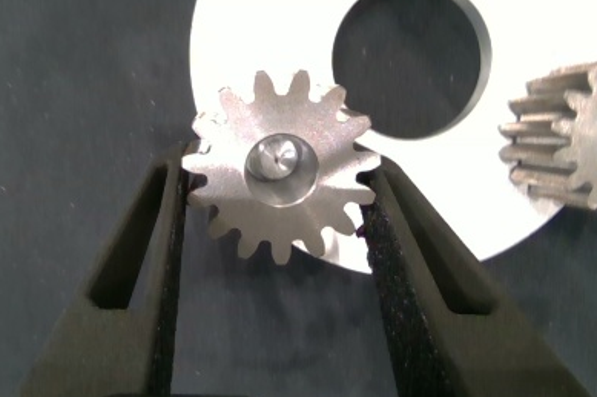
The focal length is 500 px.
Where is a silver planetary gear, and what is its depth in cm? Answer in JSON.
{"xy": [280, 163], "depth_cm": 11.2}
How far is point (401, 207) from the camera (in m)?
0.10
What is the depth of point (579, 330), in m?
0.17
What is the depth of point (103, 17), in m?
0.16
